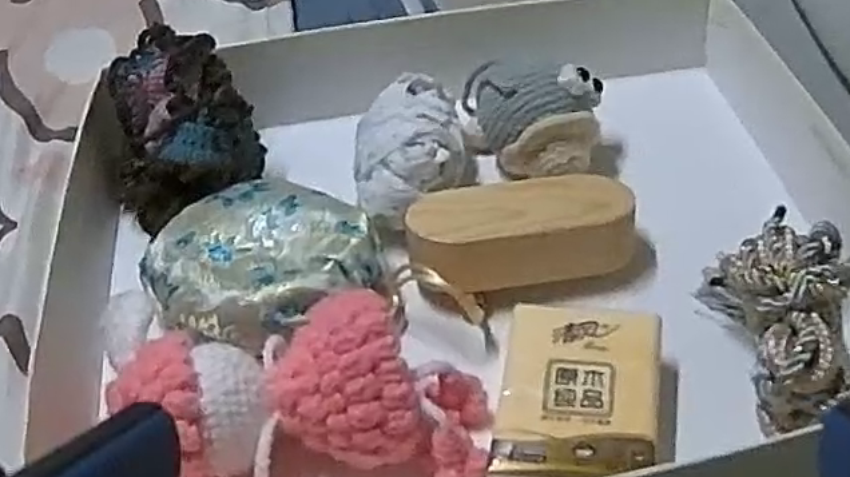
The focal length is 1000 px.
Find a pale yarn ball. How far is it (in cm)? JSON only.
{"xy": [408, 154], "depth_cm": 40.6}
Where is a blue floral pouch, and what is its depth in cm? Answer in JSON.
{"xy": [261, 261], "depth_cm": 37.2}
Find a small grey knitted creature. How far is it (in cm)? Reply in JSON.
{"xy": [535, 107], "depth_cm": 42.6}
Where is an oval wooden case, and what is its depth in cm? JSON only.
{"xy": [521, 234], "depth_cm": 37.6}
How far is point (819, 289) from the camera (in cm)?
33.3
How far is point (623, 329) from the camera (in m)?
0.34
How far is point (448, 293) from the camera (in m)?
0.40
